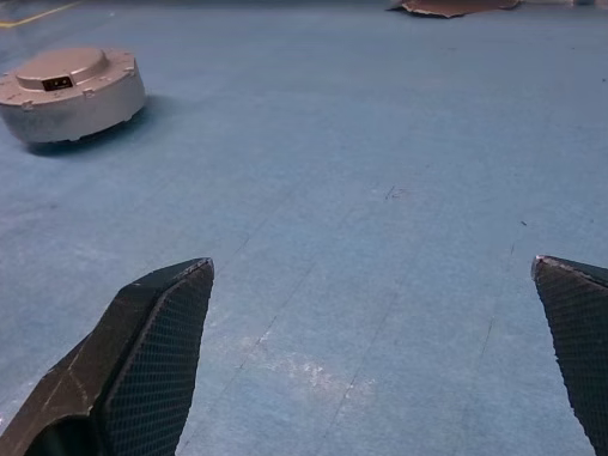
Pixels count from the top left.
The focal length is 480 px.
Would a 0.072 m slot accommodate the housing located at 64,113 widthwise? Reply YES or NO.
NO

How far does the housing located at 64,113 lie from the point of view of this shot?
31.9 cm

